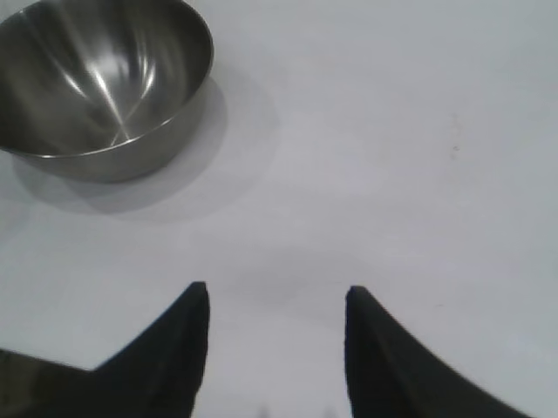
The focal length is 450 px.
Could you estimate how far pixel 419,15 is from the camera (centimeters)? -> Around 51.7 centimeters
Could you estimate how far pixel 288,224 is from the camera (centimeters)? -> Around 37.4 centimeters
Estimate the distance between the camera and pixel 359,311. Answer in centimeters. -> Around 10.5 centimeters
